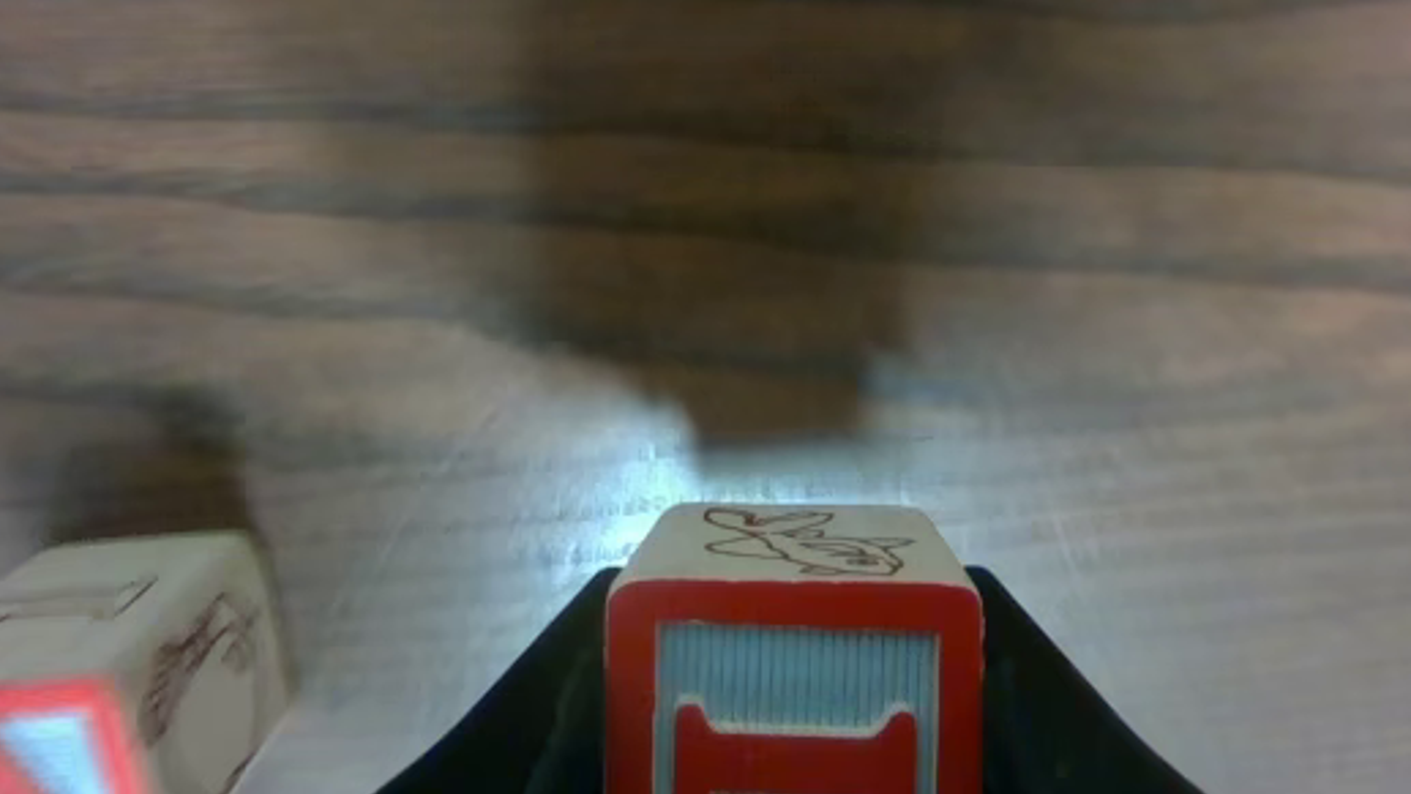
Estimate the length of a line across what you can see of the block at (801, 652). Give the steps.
Real span ≈ 3.1 cm
Edge pixels: (607, 652), (981, 652)
Apparent span = 981 − 607 = 374 px
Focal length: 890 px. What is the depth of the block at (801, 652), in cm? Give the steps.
Depth = focal length × real span ÷ apparent span = 890 × 3.1 ÷ 374 = 7.4 cm
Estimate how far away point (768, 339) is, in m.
0.12
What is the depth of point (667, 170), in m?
0.11
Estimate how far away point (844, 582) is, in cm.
7.1
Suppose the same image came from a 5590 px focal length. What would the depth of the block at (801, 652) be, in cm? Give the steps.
Depth = focal length × real span ÷ apparent span = 5590 × 3.1 ÷ 374 = 46.3 cm
